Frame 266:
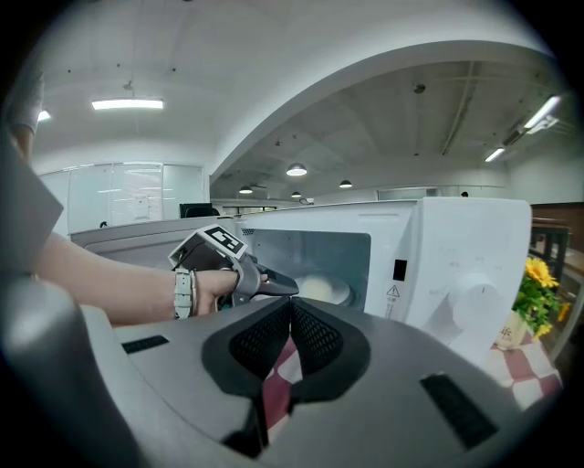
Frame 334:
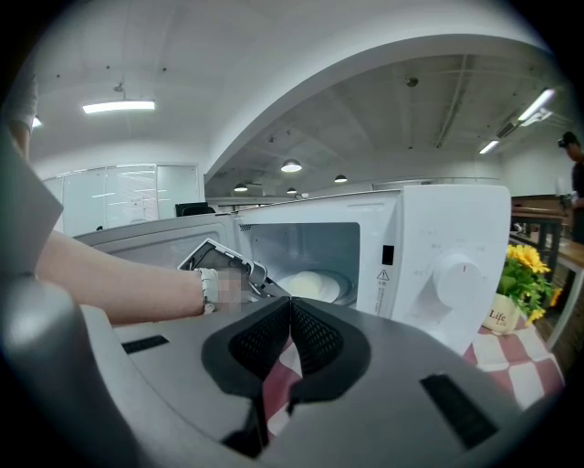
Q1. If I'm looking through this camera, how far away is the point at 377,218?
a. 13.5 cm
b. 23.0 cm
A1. a. 13.5 cm

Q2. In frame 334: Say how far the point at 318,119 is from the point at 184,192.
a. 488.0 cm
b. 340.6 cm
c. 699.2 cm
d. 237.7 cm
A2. b. 340.6 cm

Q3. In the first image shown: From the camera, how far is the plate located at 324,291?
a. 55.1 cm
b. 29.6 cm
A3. b. 29.6 cm

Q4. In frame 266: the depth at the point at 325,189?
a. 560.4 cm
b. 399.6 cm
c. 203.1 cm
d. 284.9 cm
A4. a. 560.4 cm

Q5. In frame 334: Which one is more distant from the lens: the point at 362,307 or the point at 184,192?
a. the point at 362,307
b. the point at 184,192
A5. b. the point at 184,192

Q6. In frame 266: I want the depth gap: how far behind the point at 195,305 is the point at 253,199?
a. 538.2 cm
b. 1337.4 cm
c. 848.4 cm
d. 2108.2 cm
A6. a. 538.2 cm

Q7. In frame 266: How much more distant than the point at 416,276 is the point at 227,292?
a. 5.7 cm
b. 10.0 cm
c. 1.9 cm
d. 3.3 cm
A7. a. 5.7 cm

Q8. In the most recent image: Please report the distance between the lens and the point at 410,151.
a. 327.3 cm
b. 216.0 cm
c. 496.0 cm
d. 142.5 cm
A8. a. 327.3 cm

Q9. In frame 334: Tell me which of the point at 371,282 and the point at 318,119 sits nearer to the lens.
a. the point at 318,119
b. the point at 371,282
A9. b. the point at 371,282

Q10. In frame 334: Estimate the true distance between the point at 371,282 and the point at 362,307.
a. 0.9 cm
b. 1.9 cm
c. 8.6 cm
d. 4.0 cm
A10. d. 4.0 cm

